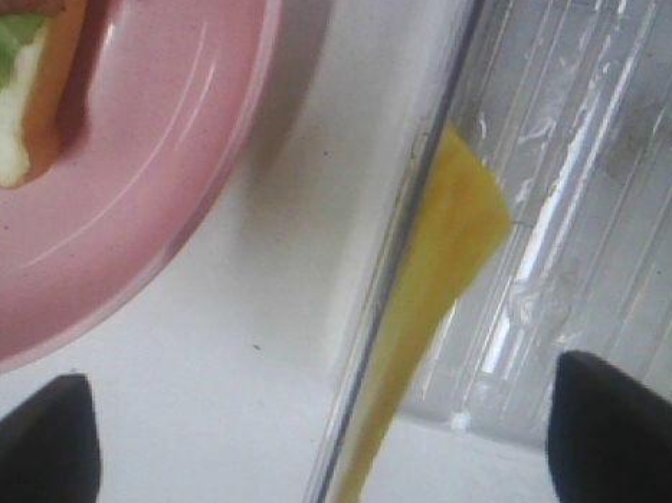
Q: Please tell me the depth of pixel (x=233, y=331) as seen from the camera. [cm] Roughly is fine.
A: Approximately 19cm.
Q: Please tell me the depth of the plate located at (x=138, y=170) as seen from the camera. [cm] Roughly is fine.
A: Approximately 17cm.
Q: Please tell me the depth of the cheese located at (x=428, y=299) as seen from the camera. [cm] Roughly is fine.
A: Approximately 11cm.
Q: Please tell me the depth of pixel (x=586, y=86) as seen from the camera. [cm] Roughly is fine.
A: Approximately 17cm.
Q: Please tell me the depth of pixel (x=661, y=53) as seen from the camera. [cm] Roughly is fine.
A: Approximately 16cm.
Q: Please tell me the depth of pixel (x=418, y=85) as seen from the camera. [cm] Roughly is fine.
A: Approximately 17cm.
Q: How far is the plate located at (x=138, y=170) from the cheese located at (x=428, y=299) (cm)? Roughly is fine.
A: Looks like 9cm.
